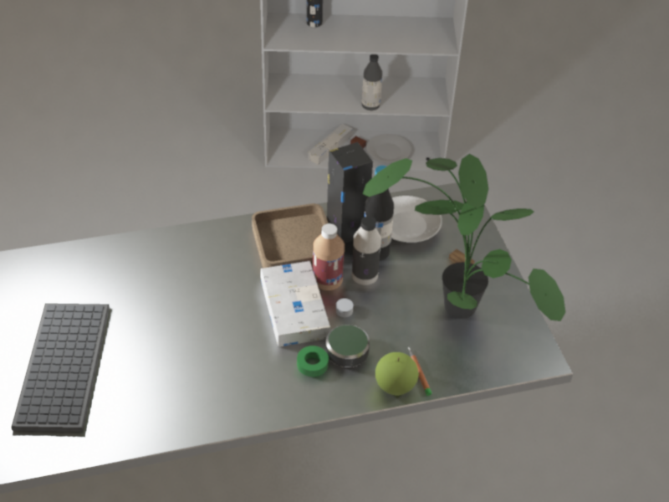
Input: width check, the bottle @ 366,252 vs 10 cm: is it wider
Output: No
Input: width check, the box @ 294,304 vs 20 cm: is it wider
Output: No
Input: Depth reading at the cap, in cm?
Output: 201 cm
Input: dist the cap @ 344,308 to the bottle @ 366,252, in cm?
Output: 12 cm
